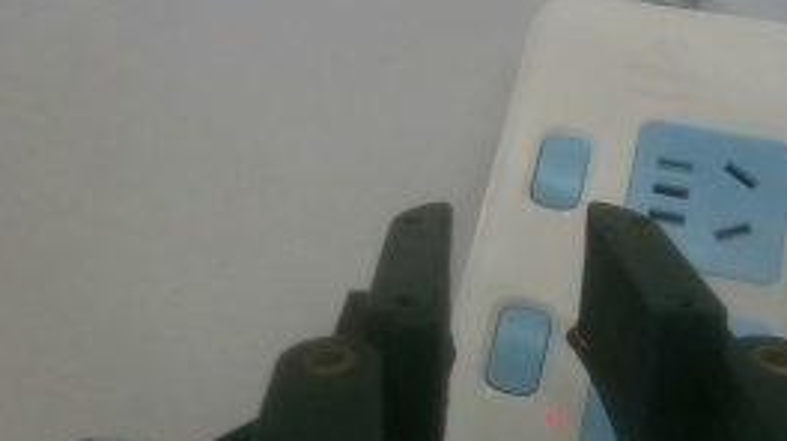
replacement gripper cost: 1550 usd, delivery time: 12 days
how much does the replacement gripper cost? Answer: 1550 usd
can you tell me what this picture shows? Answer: a dark two-fingered gripper is over a white power strip with blue switches and sockets, lying on a plain grey surface.
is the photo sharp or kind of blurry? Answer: kind of blurry
Edge to edge, how wide is the small blue switches located at (517, 350)? Answer: roughly 0.4 inches
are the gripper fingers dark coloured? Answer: yes, they're dark
The small blue switches located at (517, 350): how long? Answer: roughly 0.7 inches
Depth-wise, which is further back, the tiny red light located at (552, 421) or the white power strip located at (663, 90)? Answer: the white power strip
